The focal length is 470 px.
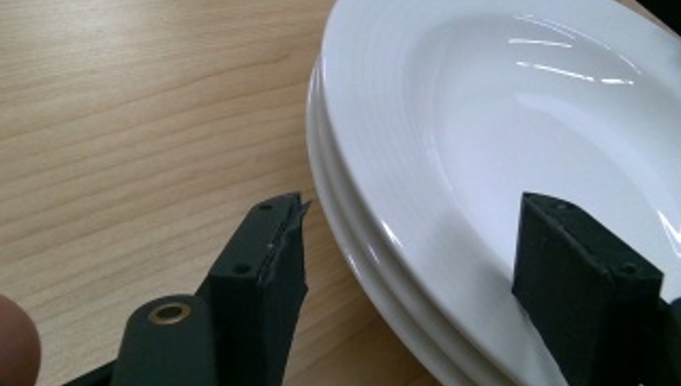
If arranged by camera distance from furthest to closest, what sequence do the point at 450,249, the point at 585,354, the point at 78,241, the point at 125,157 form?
the point at 125,157 → the point at 78,241 → the point at 450,249 → the point at 585,354

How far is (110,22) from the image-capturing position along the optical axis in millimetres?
194

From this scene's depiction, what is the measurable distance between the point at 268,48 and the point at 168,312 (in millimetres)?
163

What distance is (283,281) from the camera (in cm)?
8.4

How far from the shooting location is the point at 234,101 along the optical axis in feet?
0.614

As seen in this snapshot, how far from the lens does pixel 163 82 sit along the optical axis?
18.3cm

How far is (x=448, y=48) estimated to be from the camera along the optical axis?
0.178 m

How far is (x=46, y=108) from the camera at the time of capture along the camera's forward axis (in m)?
0.162

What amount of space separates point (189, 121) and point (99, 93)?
0.032 meters

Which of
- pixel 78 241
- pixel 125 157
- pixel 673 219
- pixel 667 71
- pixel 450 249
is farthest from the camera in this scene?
pixel 667 71

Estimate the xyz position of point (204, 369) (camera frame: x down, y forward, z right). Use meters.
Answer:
(0.022, 0.059, -0.017)

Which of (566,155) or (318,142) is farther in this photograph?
(566,155)

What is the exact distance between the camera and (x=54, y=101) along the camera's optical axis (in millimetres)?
165

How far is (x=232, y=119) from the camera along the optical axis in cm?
18.2

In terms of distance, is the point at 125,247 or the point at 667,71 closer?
the point at 125,247

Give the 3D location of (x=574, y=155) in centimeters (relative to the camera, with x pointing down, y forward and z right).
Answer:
(-1.6, 19.3, 10.1)

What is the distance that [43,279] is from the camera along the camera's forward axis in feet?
0.428

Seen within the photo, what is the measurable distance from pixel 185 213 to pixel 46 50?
3.35 inches

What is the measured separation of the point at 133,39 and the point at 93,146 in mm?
57

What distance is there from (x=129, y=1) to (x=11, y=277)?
12.9 cm

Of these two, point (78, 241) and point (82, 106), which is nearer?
point (78, 241)

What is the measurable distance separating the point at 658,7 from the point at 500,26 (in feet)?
1.164

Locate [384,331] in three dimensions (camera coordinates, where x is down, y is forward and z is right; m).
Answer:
(0.044, 0.147, 0.014)
